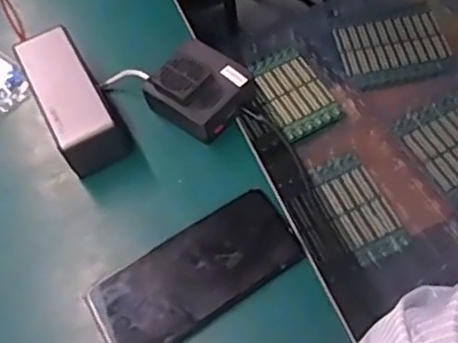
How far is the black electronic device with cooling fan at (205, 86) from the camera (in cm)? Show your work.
Edges: (229, 58), (169, 121)
True size ≈ 7.9 cm
Size in pixels = √((229 - 169)² + (121 - 58)²) = 87 px
Focal length ≈ 600 px
Distance = focal length · true size / size in pixels = 600 · 7.9 / 87 = 54.5 cm
